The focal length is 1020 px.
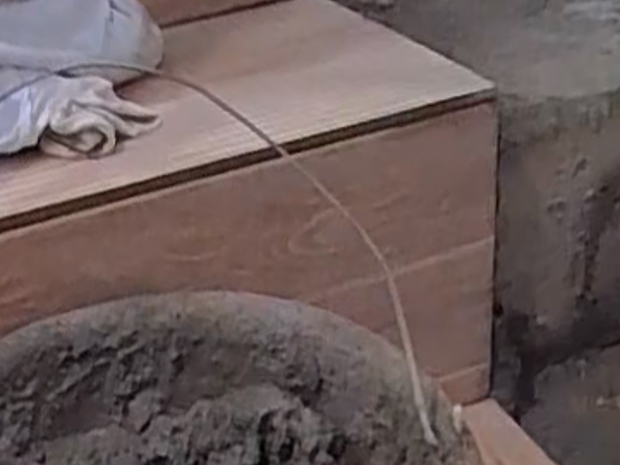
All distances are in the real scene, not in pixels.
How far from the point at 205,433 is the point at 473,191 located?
0.749 feet

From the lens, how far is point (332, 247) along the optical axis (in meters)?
0.62

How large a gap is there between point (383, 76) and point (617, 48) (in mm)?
262

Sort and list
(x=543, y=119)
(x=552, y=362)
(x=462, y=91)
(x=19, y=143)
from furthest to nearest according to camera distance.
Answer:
(x=552, y=362)
(x=543, y=119)
(x=462, y=91)
(x=19, y=143)

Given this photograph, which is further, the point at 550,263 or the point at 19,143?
the point at 550,263

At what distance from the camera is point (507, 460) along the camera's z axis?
70.1 cm

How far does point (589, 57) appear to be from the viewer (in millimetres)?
836

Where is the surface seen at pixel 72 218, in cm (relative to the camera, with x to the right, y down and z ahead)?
(-12.4, -0.7, 53.1)

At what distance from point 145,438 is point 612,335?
0.43 m

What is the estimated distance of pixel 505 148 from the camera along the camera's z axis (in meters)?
0.67

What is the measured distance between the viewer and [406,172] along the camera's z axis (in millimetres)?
624

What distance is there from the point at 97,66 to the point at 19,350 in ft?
0.61

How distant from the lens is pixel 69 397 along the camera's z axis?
53.9cm

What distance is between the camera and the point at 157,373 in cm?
54.8

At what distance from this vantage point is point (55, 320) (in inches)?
21.04

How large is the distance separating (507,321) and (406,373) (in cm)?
29.0

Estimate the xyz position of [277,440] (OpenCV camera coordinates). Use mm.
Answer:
(-17, 106, 521)

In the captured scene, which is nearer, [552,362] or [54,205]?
[54,205]

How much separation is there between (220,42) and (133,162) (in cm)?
22.2

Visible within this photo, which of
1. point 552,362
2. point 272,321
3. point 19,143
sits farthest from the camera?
point 552,362

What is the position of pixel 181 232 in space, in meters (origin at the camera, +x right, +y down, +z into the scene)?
(-0.072, 0.000, 0.568)

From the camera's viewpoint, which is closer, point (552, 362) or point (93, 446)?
point (93, 446)

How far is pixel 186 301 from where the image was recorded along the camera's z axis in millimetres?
536
